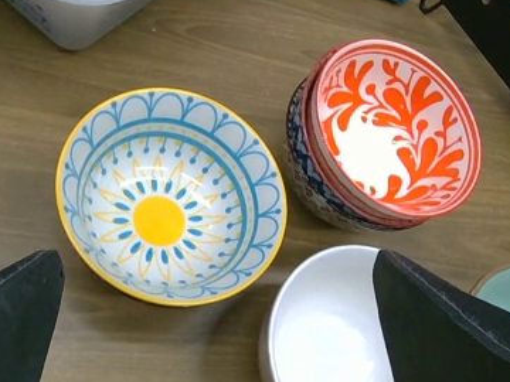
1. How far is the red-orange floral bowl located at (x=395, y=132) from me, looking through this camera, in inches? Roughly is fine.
roughly 15 inches
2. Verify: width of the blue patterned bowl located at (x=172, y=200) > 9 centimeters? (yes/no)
yes
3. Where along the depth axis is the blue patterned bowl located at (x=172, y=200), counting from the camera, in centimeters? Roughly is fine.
roughly 33 centimeters
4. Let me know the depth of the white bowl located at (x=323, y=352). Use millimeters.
roughly 334 millimeters
